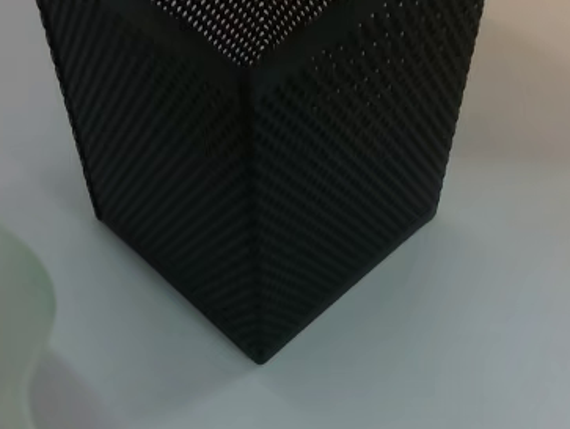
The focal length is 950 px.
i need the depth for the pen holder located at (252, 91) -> approximately 17.3 centimeters
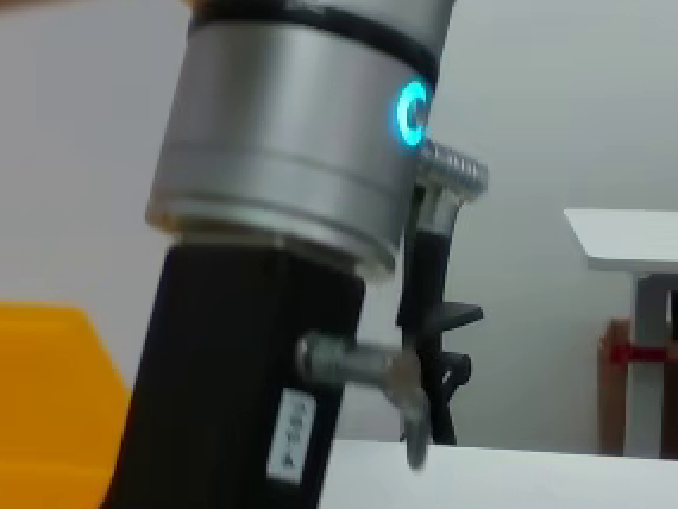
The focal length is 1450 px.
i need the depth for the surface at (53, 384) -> approximately 52.1 centimeters
